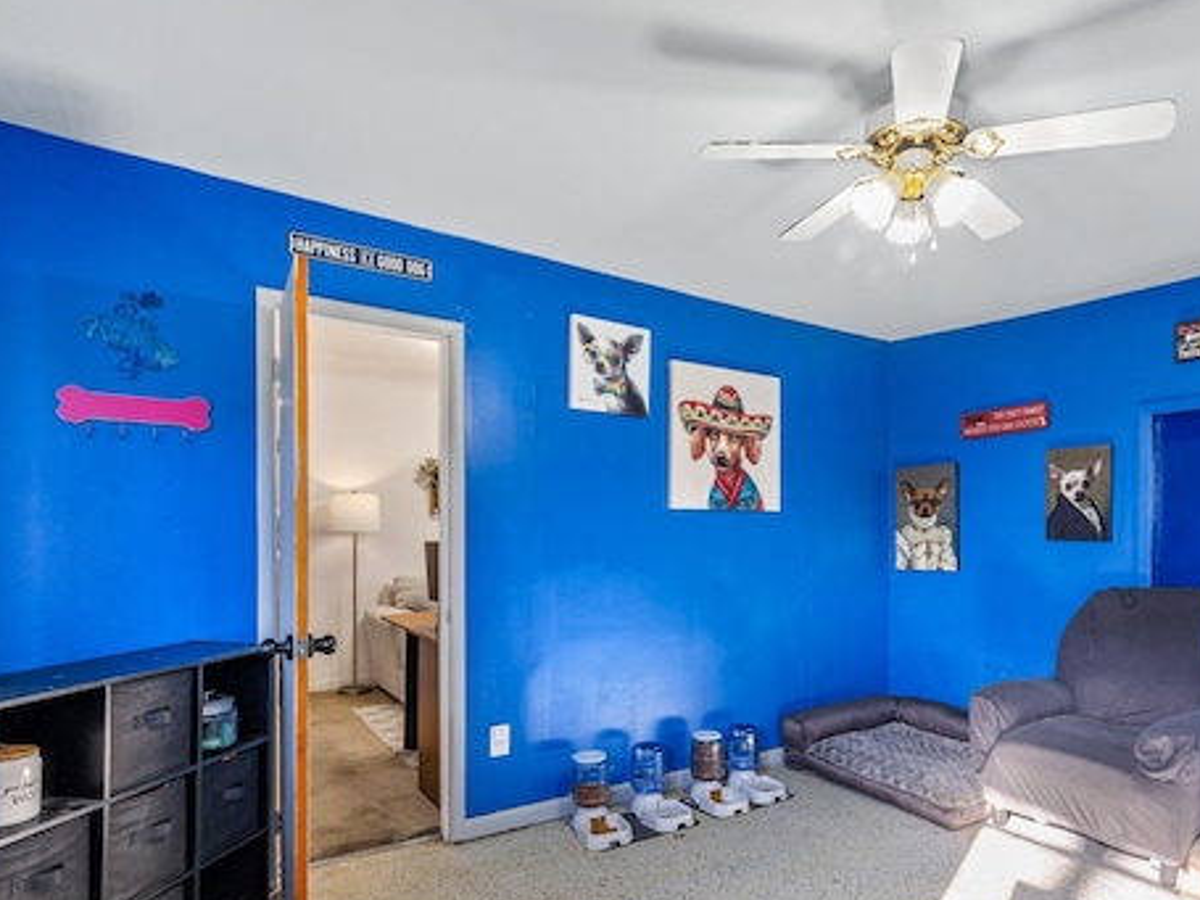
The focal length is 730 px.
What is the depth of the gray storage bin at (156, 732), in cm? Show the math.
Opposite edges: (192, 671), (110, 792)
Real span ≈ 38.8 cm
Span in pixels = √((192 - 110)² + (792 - 671)²) = 146 px
Distance from the camera = focal length · real span / span in pixels = 730 · 38.8 / 146 = 194.0 cm
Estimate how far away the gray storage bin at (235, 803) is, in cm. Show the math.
Opposite edges: (256, 746), (201, 860)
Real span ≈ 38.9 cm
Span in pixels = √((256 - 201)² + (860 - 746)²) = 127 px
Distance from the camera = focal length · real span / span in pixels = 730 · 38.9 / 127 = 223.6 cm
